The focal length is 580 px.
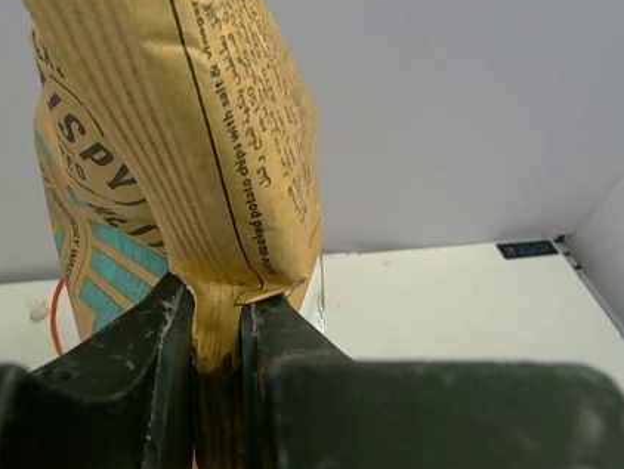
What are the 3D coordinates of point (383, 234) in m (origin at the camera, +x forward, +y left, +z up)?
(0.910, -0.107, 0.001)

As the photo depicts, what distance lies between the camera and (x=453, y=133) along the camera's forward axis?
78.3cm

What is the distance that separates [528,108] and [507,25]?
0.15m

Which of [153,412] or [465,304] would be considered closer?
[153,412]

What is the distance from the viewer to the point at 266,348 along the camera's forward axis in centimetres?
8.8

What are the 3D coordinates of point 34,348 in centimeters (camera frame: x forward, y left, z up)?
(68.9, 34.2, -14.1)

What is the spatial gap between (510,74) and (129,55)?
0.71 metres

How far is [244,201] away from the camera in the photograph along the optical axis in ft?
0.35

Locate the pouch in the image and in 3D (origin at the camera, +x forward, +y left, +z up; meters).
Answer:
(184,127), at (0.096, 0.022, 0.018)

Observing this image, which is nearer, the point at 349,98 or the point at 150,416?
the point at 150,416

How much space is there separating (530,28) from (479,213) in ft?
1.07

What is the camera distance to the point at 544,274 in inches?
38.64

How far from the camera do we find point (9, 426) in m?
0.04

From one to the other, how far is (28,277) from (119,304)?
68.8 centimetres

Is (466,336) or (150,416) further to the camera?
(466,336)

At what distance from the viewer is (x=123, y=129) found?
0.10m

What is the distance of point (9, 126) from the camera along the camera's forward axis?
0.57 m

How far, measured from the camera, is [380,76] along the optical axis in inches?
26.54
